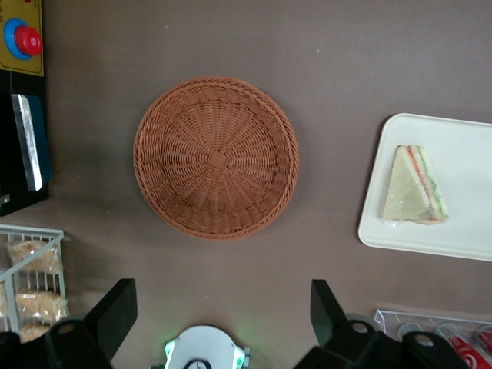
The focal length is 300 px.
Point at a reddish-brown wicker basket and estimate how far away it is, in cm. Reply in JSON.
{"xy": [216, 154], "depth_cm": 56.2}
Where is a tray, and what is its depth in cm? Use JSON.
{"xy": [458, 145], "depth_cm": 54.7}
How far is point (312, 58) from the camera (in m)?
0.519
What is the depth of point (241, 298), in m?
0.667
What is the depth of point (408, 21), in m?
0.496
